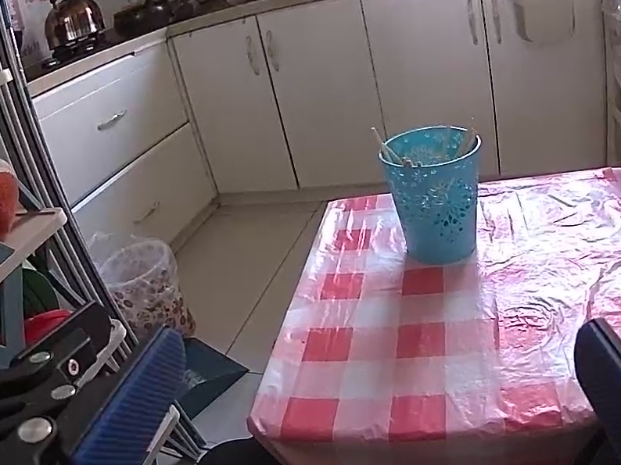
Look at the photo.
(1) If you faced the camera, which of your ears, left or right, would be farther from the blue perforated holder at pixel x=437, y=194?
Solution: Right.
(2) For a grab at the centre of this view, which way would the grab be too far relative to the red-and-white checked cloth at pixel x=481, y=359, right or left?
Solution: Left.
